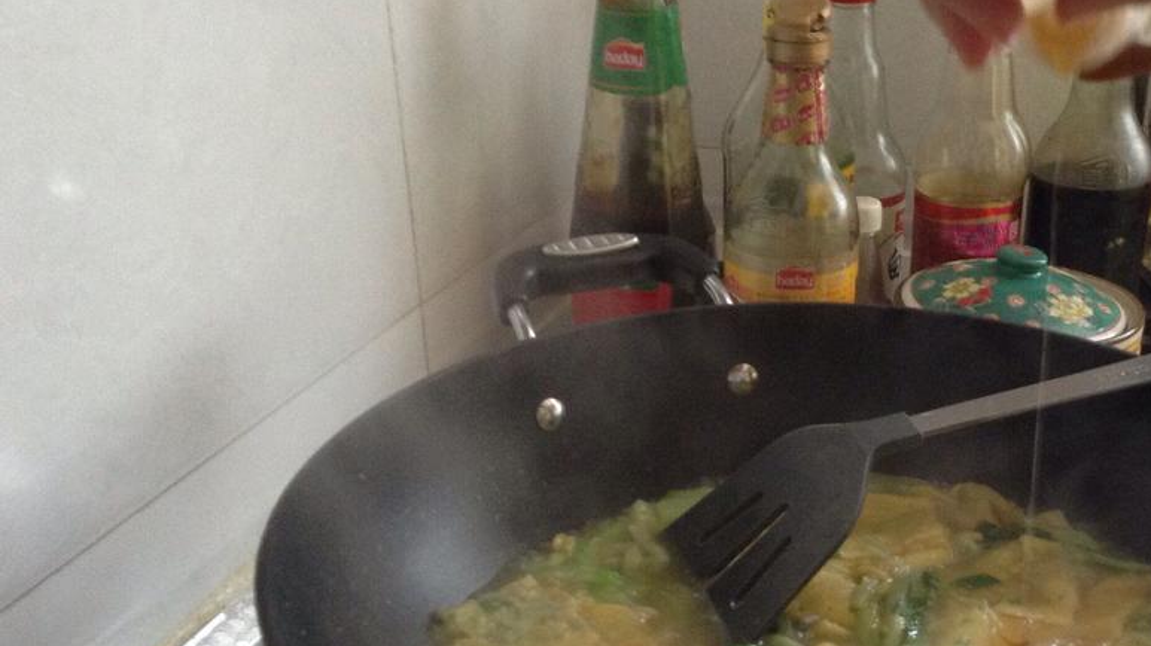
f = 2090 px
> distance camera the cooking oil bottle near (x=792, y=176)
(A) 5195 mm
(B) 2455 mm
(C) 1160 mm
C
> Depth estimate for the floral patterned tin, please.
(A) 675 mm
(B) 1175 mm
B
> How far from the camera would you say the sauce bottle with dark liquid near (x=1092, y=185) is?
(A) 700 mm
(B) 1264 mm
B
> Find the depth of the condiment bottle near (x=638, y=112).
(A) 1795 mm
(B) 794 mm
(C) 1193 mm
C
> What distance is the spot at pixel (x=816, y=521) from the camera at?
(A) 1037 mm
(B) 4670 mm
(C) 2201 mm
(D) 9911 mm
A
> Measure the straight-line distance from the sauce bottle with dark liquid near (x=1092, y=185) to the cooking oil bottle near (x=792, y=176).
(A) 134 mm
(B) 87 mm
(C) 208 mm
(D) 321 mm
C
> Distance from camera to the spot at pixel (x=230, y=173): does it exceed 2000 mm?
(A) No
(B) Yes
A
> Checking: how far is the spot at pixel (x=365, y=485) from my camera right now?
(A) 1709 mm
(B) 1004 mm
B
